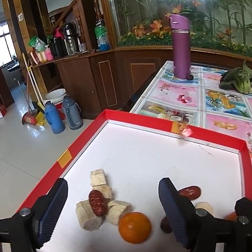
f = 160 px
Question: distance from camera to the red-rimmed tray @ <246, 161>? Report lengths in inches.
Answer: 6.9 inches

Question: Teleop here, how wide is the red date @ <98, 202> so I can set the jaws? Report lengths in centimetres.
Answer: 1.7 centimetres

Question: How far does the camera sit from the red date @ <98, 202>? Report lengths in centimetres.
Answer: 15.0 centimetres

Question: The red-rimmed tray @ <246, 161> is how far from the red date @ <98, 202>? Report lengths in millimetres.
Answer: 218 millimetres

